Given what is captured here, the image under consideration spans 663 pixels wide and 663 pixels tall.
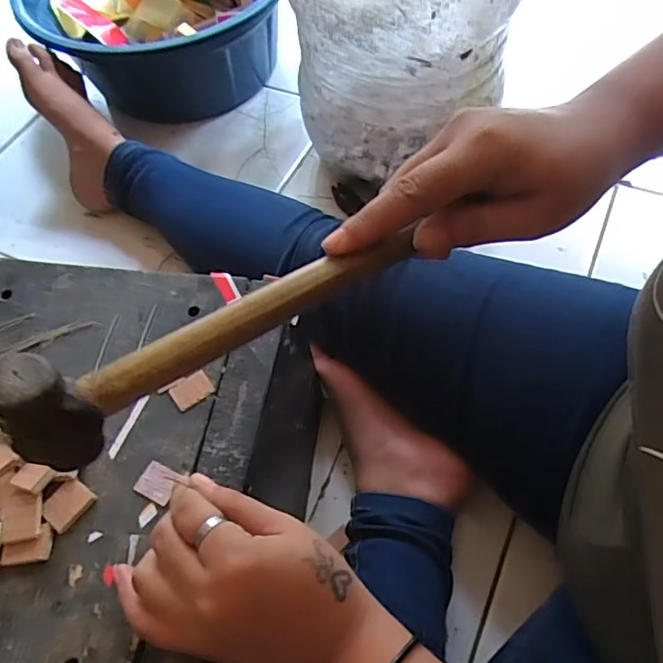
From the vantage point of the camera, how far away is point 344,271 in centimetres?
22.2

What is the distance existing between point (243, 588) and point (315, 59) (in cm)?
51.3

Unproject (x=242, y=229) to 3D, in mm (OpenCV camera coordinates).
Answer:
(-94, -110, 607)

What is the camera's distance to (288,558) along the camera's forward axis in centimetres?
26.1

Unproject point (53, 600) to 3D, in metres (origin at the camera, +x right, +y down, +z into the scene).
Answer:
(-0.148, 0.146, 0.308)

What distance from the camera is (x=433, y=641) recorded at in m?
0.399

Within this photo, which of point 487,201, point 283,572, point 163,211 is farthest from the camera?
point 163,211

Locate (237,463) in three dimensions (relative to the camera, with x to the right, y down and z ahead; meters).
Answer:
(-0.055, 0.080, 0.333)

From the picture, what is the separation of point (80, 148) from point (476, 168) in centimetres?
59.9

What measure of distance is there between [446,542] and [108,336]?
0.303m

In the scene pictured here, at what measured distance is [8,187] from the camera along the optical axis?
0.779m

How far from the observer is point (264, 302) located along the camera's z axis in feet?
0.685

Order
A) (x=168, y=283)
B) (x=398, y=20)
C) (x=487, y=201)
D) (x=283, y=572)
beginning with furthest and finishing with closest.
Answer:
(x=398, y=20), (x=168, y=283), (x=283, y=572), (x=487, y=201)

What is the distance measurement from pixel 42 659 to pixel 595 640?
0.308m

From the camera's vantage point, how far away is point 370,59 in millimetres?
518

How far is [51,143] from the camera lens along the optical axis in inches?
31.72

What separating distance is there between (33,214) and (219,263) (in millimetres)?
301

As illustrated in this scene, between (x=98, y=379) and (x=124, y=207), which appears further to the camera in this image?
(x=124, y=207)

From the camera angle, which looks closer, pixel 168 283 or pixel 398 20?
pixel 168 283

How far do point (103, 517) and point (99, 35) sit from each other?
743 mm

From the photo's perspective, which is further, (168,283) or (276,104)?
(276,104)

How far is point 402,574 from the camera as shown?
0.419 meters

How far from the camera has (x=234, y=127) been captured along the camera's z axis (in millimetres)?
806
